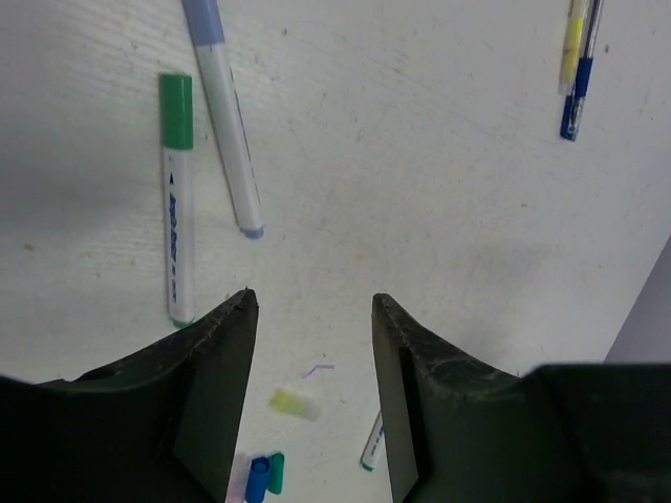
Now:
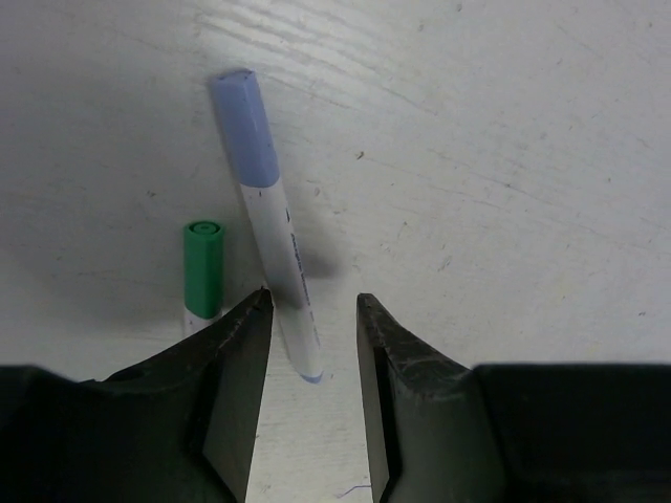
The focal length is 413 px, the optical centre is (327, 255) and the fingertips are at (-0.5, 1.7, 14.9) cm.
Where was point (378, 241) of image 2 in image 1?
[306, 109]
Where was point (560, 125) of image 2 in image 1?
[425, 24]
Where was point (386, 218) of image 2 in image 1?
[310, 89]
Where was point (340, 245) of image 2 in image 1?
[277, 109]
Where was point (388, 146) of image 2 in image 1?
[304, 26]
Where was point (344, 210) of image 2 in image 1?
[277, 77]
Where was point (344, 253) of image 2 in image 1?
[281, 116]
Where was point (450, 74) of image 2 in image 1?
out of view
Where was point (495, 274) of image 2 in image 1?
[400, 150]
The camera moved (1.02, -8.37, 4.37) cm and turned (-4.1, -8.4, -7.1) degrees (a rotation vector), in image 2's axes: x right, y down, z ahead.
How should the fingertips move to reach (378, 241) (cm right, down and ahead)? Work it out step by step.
Match in image 1: (306, 109)
Lens distortion: small
Without the rotation = (306, 109) rotated by (4.1, 8.4, 7.1) degrees = (388, 76)
Parallax in y = 76 - 241 = -165 px
Pixels from centre = 76 - 255 = -179 px
Depth = (focal length * move down - pixels from centre * move ahead) / parallax = (413 * (-8.37) - (-179) * 4.37) / (-165) = (-3456.81 - (-782.23)) / (-165) = -2674.58 / (-165) = 16.2 cm
Right of the camera = (x - centre x) * depth / focal length = (378 - 327) * 16.2 / 413 = 2.0 cm
Down from the camera = (y - centre y) * depth / focal length = (241 - 255) * 16.2 / 413 = -0.5 cm
Offset = (right, down, depth) - fingertips = (2.0, -0.5, 16.2) - (-0.5, 1.7, 14.9) = (2.5, -2.2, 1.3) cm
Would the fingertips close on that exact spot? no
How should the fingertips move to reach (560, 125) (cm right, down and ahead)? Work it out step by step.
Match in image 1: (425, 24)
Lens distortion: small
Without the rotation = (425, 24) rotated by (4.1, 8.4, 7.1) degrees = (531, -11)
Parallax in y = -11 - 125 = -136 px
Pixels from centre = -11 - 255 = -266 px
Depth = (focal length * move down - pixels from centre * move ahead) / parallax = (413 * (-8.37) - (-266) * 4.37) / (-136) = (-3456.81 - (-1162.42)) / (-136) = -2294.39 / (-136) = 16.9 cm
Right of the camera = (x - centre x) * depth / focal length = (560 - 327) * 16.9 / 413 = 9.5 cm
Down from the camera = (y - centre y) * depth / focal length = (125 - 255) * 16.9 / 413 = -5.3 cm
Offset = (right, down, depth) - fingertips = (9.5, -5.3, 16.9) - (-0.5, 1.7, 14.9) = (10.0, -7.0, 2.0) cm
Would the fingertips close on that exact spot? no
